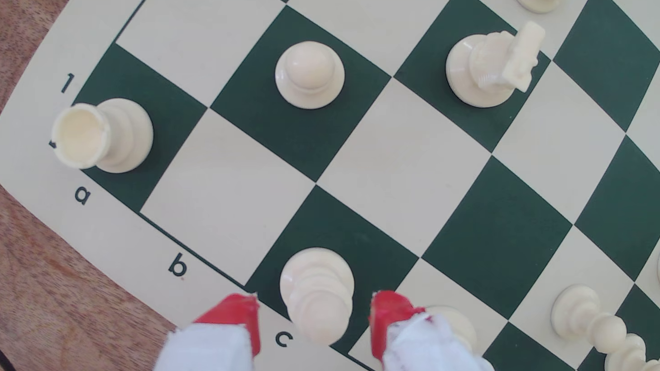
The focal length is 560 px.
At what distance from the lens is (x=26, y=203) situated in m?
0.153

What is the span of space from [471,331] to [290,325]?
0.056m

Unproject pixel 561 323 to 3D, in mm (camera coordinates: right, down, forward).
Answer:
(76, 45, 165)

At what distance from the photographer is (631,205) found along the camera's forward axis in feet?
0.546

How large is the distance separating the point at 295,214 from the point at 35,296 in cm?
9.2

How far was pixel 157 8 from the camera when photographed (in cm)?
14.9

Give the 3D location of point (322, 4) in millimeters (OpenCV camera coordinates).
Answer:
(-2, -52, 152)

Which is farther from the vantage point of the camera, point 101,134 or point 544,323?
point 544,323

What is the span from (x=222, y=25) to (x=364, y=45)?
41 millimetres

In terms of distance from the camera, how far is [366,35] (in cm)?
15.4

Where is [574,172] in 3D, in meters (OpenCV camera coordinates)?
(0.078, -0.005, 0.164)

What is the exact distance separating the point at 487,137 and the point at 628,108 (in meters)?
0.056

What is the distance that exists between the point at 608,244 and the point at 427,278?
0.066 meters

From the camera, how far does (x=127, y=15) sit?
149mm

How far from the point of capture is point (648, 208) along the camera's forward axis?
0.548 ft

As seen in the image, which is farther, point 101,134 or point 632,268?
point 632,268

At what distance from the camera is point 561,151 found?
162 millimetres

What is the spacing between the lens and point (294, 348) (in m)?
0.164

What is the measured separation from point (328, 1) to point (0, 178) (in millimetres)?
117

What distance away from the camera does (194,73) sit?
15.3cm
